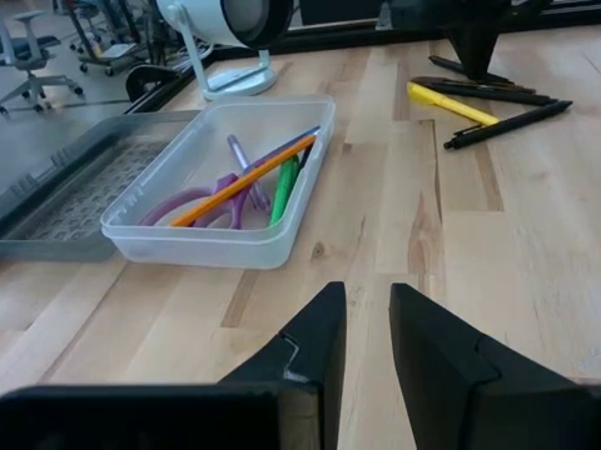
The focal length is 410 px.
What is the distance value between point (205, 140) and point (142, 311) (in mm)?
197

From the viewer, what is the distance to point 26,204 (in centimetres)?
37.5

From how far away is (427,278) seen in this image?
9.56 inches

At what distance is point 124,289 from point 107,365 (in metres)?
0.06

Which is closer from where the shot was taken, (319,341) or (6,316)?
(319,341)

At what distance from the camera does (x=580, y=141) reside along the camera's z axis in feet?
1.07

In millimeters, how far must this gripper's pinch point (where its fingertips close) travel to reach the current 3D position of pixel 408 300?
19

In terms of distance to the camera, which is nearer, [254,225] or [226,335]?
[226,335]

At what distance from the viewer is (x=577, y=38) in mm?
504

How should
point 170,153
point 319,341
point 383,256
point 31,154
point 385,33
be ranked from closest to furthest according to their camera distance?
point 319,341 < point 383,256 < point 170,153 < point 385,33 < point 31,154

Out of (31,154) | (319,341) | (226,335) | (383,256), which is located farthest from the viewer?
(31,154)

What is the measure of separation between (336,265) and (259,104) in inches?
8.56

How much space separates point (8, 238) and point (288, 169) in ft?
0.78

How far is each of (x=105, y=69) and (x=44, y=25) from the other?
1.703 feet

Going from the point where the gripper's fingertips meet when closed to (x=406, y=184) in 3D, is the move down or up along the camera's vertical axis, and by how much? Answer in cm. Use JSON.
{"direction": "up", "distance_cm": 5.3}

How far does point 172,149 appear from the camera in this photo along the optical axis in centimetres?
36.2

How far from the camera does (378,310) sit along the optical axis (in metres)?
0.23

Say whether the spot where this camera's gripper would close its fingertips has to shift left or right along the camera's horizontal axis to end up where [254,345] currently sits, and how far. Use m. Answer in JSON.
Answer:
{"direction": "left", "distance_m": 0.043}

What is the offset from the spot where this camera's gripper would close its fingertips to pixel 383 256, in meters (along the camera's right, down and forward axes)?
(0.037, 0.001, 0.156)

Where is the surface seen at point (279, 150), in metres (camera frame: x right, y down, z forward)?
(-0.017, -0.065, 0.356)

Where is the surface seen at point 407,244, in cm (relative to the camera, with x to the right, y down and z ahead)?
(7.3, 1.3, 27.0)

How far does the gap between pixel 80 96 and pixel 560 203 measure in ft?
12.28

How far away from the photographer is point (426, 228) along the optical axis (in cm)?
27.9

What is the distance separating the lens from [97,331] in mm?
261

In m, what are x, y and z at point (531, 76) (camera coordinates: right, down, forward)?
(0.261, -0.168, 0.439)

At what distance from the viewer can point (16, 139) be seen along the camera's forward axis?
2.85 metres

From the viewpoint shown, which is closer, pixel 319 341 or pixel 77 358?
pixel 319 341
